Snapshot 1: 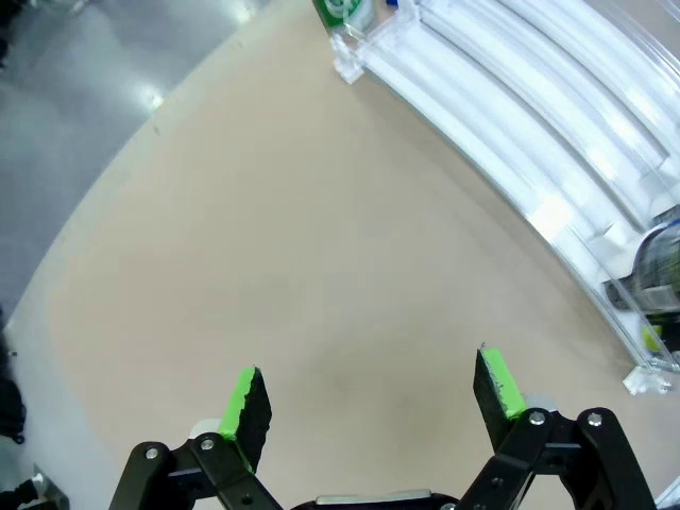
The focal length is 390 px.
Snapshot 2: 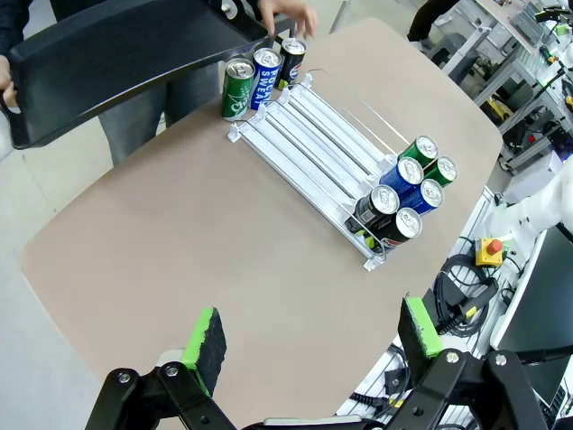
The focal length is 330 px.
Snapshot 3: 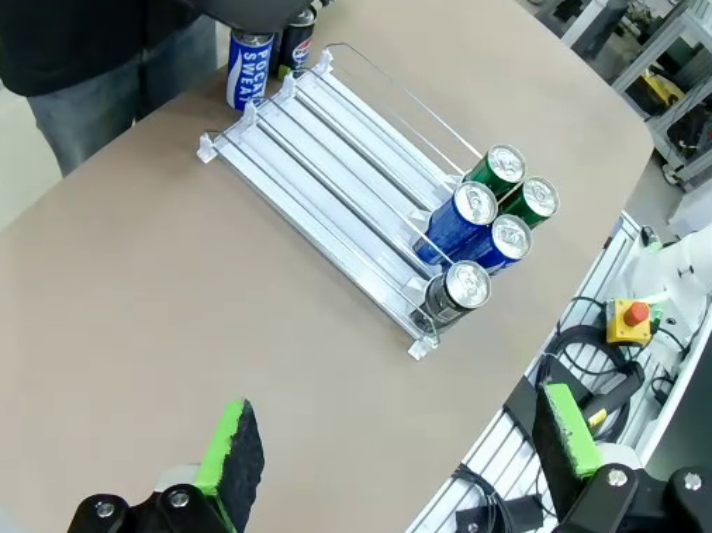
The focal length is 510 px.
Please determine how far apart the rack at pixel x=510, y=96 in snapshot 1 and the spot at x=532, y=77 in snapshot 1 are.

3.1 cm

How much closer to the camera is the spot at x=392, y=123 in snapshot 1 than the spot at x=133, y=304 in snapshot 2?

17.8 cm

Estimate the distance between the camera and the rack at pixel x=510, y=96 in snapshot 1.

27.6 cm

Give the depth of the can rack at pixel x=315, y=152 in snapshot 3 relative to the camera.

66.3 cm

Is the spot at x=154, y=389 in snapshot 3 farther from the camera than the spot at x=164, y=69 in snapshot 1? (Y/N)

N

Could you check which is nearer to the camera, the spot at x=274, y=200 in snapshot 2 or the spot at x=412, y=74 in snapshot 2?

the spot at x=274, y=200 in snapshot 2

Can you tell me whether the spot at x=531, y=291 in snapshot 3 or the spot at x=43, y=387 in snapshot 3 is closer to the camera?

the spot at x=43, y=387 in snapshot 3

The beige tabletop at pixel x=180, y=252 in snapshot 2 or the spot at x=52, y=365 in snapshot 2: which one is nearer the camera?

the beige tabletop at pixel x=180, y=252 in snapshot 2

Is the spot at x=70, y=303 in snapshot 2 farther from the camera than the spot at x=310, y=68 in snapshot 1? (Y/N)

Y

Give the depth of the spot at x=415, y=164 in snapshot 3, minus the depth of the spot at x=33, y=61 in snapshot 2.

28.4 cm

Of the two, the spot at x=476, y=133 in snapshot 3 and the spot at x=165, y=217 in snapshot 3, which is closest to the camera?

the spot at x=165, y=217 in snapshot 3

